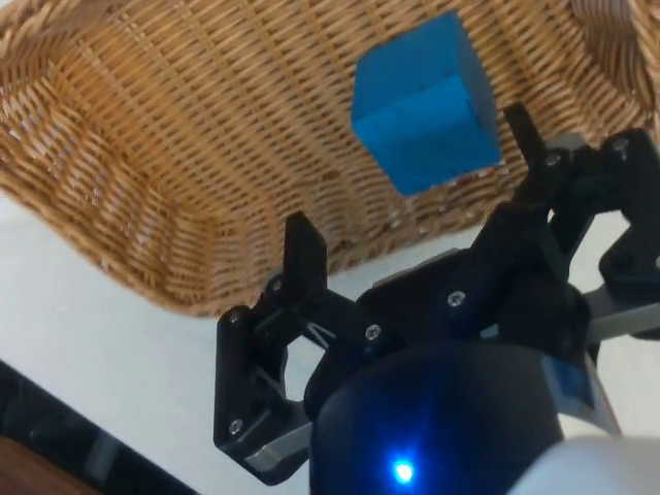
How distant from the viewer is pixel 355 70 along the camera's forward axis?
11.96 inches

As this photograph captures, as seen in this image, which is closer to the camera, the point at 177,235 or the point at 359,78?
the point at 359,78

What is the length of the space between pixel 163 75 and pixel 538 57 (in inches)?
7.13

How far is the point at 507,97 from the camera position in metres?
0.304

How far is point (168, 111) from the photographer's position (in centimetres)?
32.9

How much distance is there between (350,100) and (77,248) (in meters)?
0.164

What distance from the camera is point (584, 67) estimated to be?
28.7 cm

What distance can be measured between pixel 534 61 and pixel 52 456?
2.459 feet

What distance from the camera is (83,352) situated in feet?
1.700

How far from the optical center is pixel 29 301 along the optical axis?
0.478m

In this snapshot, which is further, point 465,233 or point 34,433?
point 34,433

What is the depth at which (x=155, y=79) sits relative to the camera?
317mm

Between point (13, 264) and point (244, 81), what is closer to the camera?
point (244, 81)

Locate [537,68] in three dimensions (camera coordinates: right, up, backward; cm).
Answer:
(9.6, 8.9, -29.6)

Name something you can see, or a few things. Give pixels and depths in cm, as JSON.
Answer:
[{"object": "basket", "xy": [156, 207], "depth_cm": 36.8}]

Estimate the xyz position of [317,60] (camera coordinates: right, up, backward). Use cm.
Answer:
(-0.7, 9.5, -30.2)

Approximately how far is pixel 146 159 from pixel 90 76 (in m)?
0.052

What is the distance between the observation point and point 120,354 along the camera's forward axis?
0.514 meters
